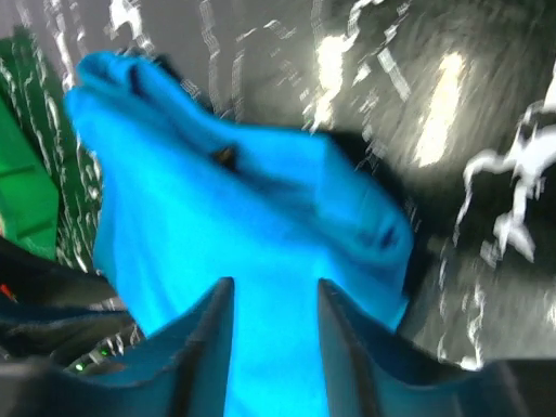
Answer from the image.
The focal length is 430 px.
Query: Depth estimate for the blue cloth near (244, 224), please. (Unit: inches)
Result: about 7.2 in
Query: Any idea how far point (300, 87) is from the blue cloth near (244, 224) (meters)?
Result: about 0.061 m
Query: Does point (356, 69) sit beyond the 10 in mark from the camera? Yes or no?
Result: no
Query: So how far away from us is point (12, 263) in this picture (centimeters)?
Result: about 29.3 cm
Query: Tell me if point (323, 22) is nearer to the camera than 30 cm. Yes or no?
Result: yes
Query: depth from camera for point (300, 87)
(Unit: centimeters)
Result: about 16.6 cm
